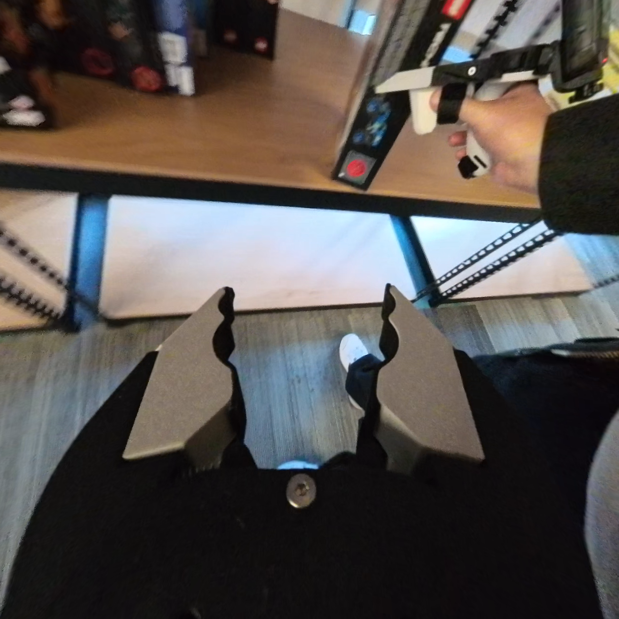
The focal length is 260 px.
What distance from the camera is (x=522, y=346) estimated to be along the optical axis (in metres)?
1.37

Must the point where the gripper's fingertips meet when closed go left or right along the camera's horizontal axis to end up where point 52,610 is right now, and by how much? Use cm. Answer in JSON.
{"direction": "left", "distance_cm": 3.7}

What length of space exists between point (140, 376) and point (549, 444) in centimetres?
30.4

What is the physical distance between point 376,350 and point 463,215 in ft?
2.13

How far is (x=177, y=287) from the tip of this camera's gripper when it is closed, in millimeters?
875

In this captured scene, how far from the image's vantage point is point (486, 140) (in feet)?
0.85

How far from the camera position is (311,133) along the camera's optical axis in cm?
50.7

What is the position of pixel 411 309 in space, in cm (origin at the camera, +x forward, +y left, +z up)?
(11.0, -4.3, 0.0)

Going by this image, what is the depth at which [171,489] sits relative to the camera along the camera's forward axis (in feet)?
0.17

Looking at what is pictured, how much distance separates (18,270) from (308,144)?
94.6 centimetres

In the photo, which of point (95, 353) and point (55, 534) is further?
point (95, 353)

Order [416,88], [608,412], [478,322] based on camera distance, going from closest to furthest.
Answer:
[608,412] → [416,88] → [478,322]

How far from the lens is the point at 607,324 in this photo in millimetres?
1648

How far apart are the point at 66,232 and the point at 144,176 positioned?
75.2cm

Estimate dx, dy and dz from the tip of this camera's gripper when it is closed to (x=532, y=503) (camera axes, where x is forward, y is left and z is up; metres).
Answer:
(-0.101, -0.045, -0.053)

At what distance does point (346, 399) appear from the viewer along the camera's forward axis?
1005 millimetres

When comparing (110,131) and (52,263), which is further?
(52,263)

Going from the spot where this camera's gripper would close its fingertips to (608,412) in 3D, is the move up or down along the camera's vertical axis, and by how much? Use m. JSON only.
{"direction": "down", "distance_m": 0.097}

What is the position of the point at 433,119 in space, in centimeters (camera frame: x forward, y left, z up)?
(29.4, -14.1, 21.6)

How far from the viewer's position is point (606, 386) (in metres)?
0.23

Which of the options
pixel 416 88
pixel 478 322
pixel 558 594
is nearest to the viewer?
pixel 558 594

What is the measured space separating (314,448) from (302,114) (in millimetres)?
958

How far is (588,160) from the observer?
8.07 inches

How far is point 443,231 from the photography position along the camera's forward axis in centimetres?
141.6

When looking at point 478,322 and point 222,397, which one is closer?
point 222,397

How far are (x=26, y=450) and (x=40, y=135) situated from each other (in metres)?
0.82

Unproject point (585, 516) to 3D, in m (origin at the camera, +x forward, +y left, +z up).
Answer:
(0.176, -0.187, -0.141)
